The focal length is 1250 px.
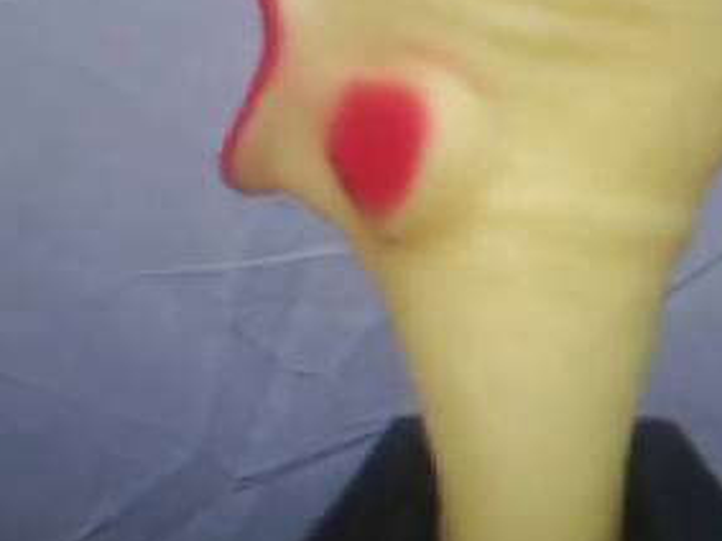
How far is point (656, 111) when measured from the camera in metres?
0.10

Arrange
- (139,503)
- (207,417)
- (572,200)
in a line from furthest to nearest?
(139,503) → (207,417) → (572,200)

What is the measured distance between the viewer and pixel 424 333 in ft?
0.34

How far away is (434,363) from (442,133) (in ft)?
0.06

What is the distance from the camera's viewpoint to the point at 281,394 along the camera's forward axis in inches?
17.19

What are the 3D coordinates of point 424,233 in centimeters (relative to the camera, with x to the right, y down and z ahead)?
(0.5, -0.3, 10.0)

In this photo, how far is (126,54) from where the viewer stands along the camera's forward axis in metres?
0.34

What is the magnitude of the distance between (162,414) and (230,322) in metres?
0.05

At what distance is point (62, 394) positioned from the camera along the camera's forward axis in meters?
0.45

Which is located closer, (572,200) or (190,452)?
(572,200)

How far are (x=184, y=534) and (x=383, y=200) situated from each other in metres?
0.41

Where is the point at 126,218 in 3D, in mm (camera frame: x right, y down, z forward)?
(-69, -16, 386)

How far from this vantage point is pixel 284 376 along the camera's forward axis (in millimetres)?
430

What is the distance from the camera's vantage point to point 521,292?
0.10m

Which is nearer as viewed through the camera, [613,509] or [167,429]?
[613,509]

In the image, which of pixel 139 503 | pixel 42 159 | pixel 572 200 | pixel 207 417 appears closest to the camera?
pixel 572 200

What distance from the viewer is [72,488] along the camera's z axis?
0.48 meters

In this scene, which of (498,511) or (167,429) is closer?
(498,511)

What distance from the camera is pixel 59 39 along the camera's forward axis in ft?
1.12

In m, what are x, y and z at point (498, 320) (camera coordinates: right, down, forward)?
(0.011, 0.004, 0.099)

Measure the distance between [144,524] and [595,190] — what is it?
0.42 m
